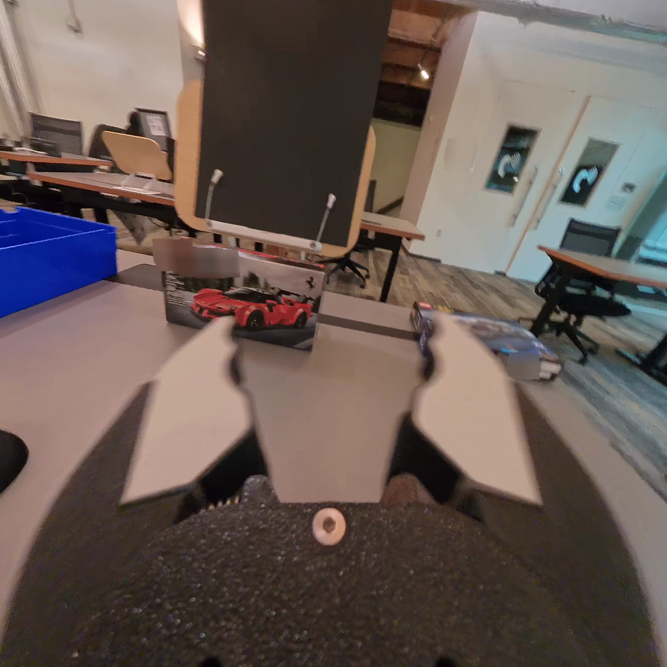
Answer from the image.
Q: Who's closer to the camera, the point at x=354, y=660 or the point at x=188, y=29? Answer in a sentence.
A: I'd say the point at x=354, y=660.
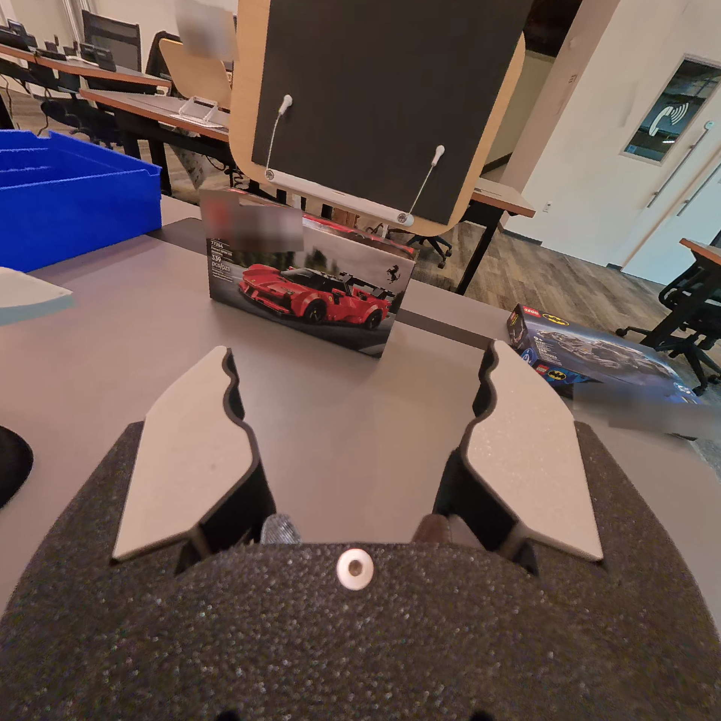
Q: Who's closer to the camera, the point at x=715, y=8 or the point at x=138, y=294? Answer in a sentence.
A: I'd say the point at x=138, y=294.
